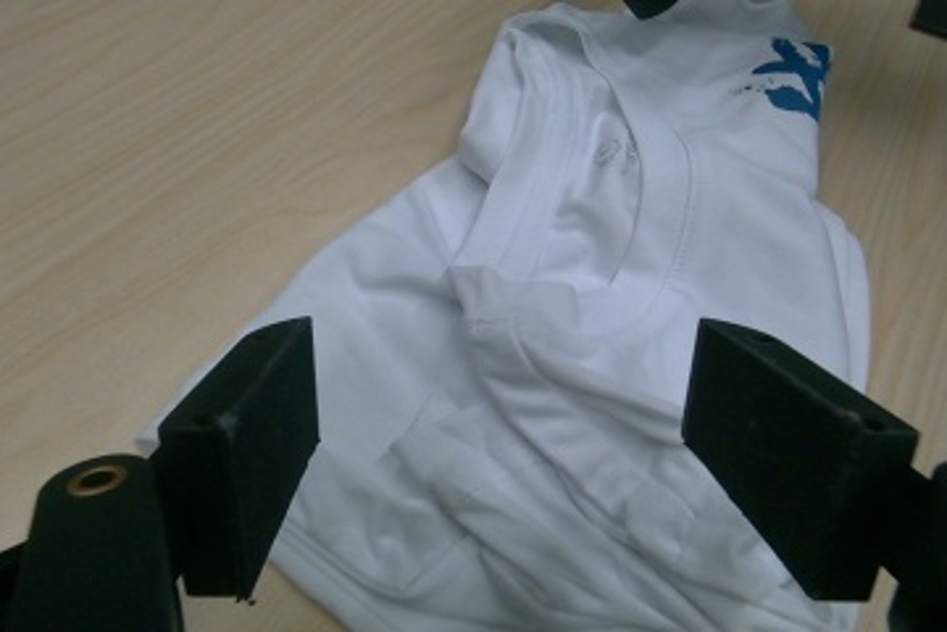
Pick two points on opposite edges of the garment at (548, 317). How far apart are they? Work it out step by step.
Physical size ≈ 19.2 cm
Opposite edges: (253, 323), (866, 312)
Size in pixels = √((866 − 253)² + (323 − 312)²) = 613 px
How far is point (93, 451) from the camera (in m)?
0.145
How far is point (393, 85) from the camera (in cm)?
23.7
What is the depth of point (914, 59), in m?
0.276
